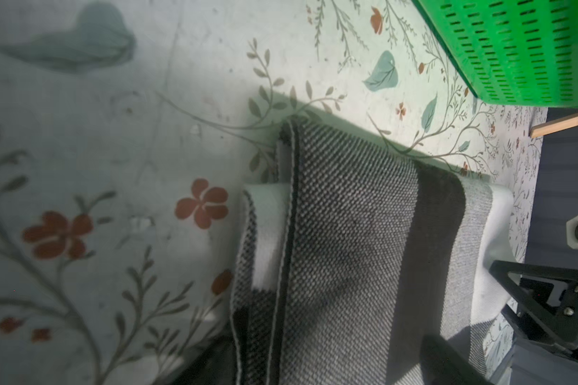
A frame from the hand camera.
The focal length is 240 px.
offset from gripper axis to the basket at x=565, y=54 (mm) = right: 141, then up: 102
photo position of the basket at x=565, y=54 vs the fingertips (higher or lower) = higher
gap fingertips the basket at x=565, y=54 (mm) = 201
